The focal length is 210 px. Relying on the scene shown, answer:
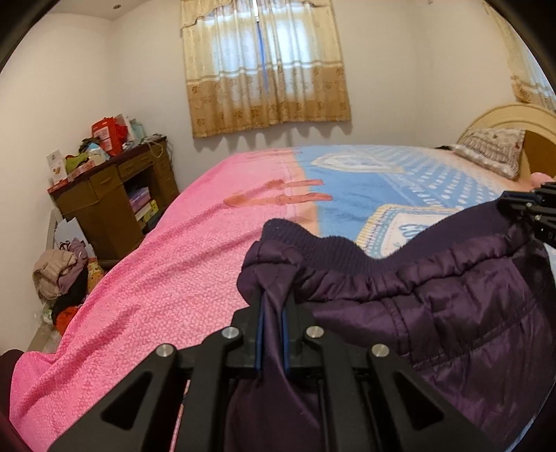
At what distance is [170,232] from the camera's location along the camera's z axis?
0.40 metres

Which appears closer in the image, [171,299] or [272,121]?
[171,299]

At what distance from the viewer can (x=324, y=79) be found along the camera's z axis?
57.71 inches

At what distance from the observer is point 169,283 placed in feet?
0.91

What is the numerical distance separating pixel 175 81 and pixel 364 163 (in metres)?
1.92

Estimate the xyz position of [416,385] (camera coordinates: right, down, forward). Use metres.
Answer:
(0.046, 0.048, 0.043)

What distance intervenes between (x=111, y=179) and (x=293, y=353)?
1541 millimetres

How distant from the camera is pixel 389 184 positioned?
52.6 centimetres

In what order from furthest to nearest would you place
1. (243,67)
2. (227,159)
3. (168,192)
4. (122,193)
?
(168,192)
(243,67)
(122,193)
(227,159)

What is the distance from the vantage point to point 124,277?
0.973 feet

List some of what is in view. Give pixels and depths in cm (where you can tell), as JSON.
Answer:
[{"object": "bed", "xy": [195, 264], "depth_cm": 30.9}, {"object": "curtained window", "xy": [263, 66]}, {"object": "dark purple padded jacket", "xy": [451, 313]}]

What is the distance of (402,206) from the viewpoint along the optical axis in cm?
40.8

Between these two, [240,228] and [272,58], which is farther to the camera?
[272,58]

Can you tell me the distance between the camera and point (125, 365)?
16.8cm

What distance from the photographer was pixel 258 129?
179.7 cm

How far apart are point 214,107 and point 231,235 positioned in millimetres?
1765

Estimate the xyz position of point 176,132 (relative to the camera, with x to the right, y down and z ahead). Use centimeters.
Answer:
(-94.7, -102.5, 178.6)

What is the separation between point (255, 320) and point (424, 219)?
425 millimetres
